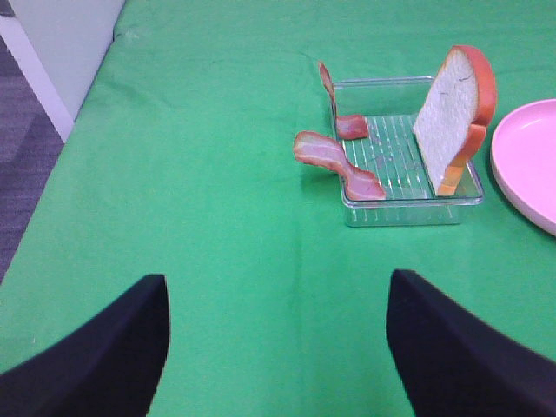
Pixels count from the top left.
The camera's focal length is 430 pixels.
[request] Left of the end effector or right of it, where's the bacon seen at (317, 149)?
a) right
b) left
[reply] a
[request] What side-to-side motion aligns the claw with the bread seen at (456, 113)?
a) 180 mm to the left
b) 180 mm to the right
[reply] b
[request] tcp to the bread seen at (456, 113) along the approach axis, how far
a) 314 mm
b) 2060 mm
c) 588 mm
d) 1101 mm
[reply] a
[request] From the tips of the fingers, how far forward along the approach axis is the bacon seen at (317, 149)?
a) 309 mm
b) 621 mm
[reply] a
